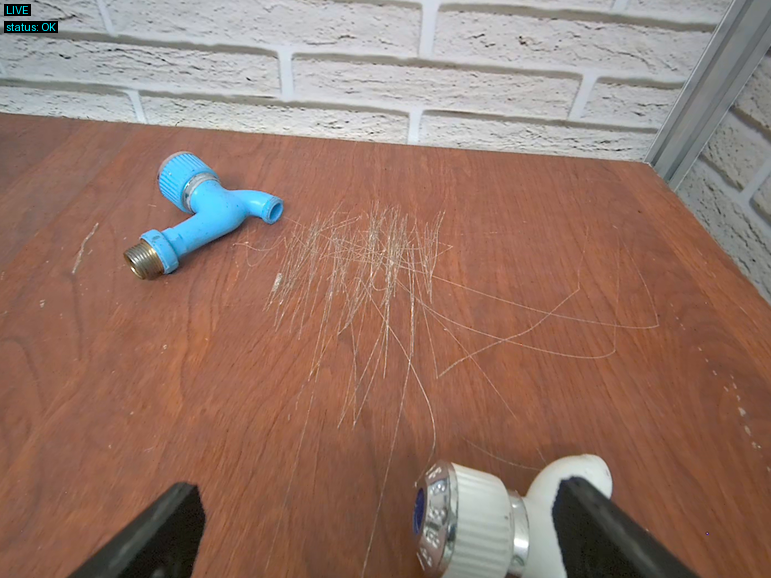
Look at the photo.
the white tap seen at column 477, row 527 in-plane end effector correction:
Right 0.03 meters, down 0.04 meters.
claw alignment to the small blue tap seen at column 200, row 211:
Left 0.13 meters, up 0.02 meters.
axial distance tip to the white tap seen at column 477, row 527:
0.02 meters.
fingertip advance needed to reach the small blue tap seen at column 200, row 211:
0.19 meters.
